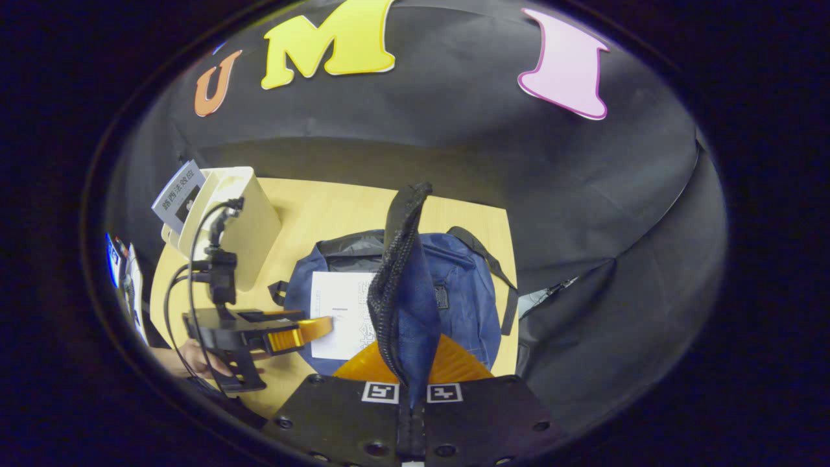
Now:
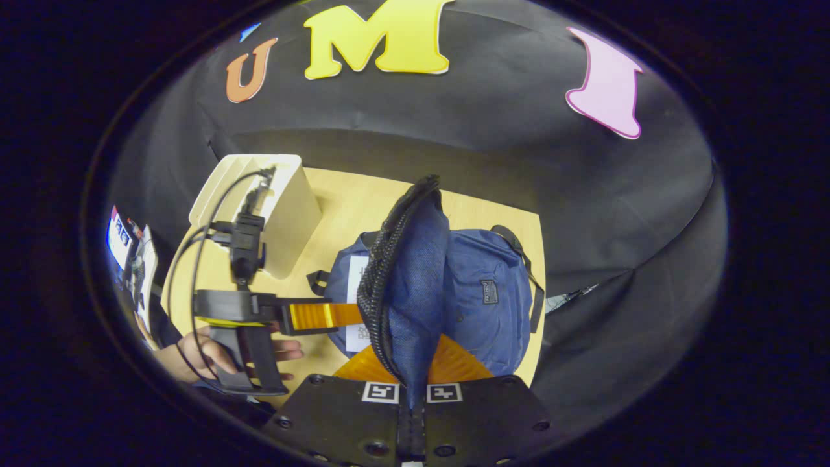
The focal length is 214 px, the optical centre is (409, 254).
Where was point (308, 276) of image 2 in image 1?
[270, 287]
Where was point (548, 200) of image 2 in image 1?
[512, 193]
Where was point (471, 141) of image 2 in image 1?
[423, 137]
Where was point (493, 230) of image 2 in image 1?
[450, 232]
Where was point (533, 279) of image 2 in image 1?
[503, 277]
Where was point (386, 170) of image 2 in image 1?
[341, 175]
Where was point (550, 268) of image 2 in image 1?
[521, 264]
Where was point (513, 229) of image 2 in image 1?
[473, 229]
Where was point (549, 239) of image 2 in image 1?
[517, 234]
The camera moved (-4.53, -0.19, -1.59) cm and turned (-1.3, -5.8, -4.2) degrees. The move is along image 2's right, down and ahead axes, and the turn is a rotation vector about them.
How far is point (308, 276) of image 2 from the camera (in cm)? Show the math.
Match in image 1: (270, 287)
Lens distortion: too large to triangulate
Depth ≈ 44.4 cm
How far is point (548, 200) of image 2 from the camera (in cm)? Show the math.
Match in image 1: (512, 193)
Lens distortion: too large to triangulate
Depth ≈ 47.5 cm
